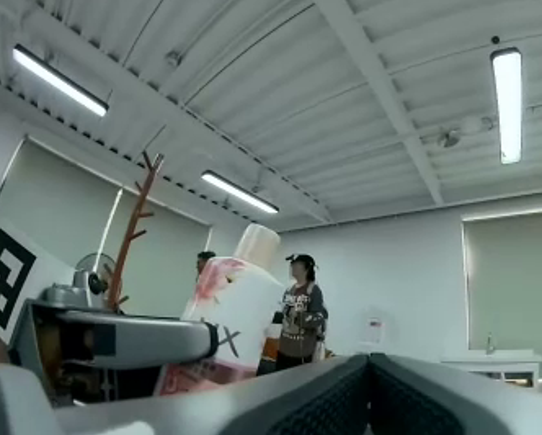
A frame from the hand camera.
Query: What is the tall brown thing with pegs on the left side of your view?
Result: A wooden coat stand.
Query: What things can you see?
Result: I can see a white and pink container, a robot arm, a wooden coat stand, people, ceiling lights and window blinds.
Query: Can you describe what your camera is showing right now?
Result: I'm looking up at a room with a white ribbed ceiling and bright strip lights, with a white and pink container close by, a robot arm on the left and a person in a dark cap standing further back.
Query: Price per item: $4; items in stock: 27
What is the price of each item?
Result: $4.
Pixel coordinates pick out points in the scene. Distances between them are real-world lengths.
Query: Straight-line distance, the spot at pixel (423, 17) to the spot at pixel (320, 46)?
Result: ~0.75 m
